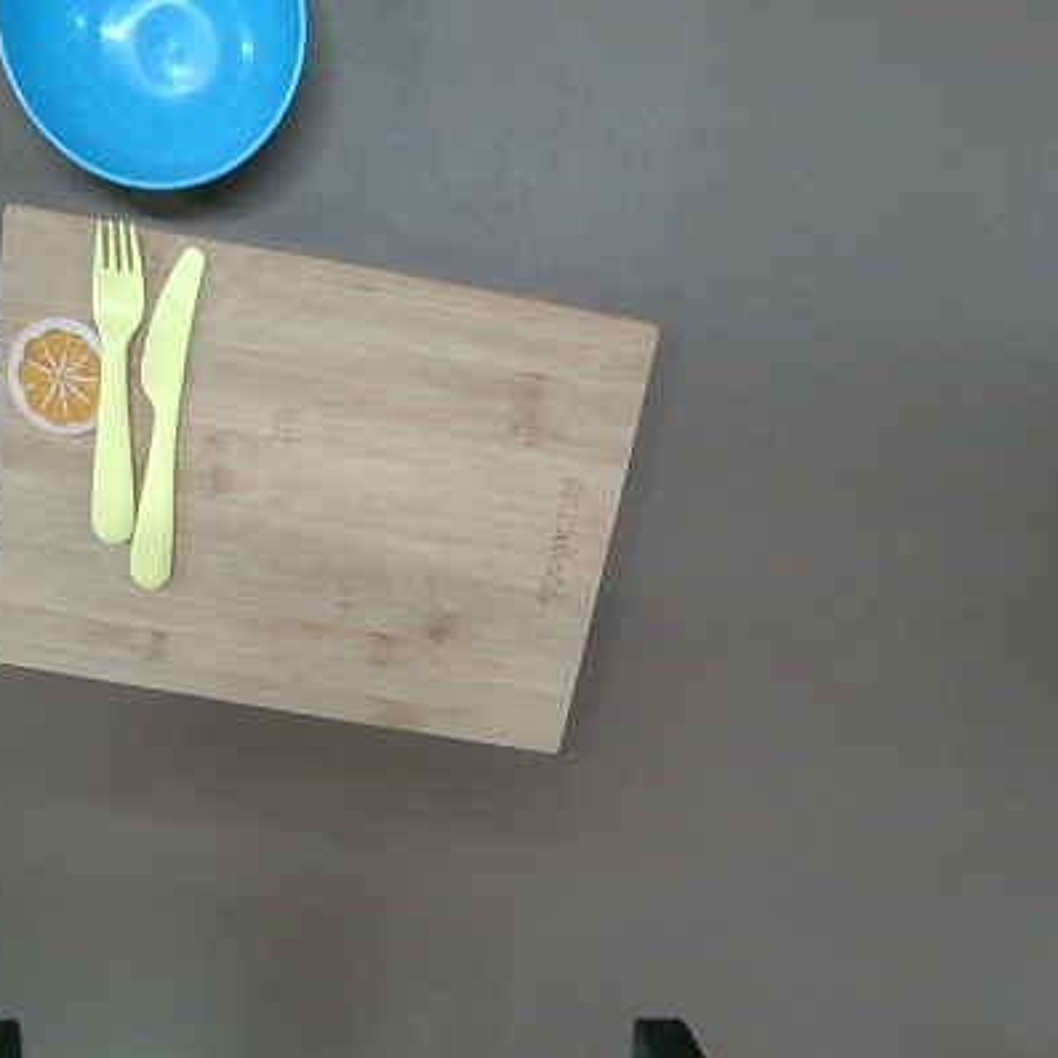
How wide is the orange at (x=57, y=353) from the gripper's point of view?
4.6 centimetres
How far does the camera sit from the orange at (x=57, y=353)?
51.0 centimetres
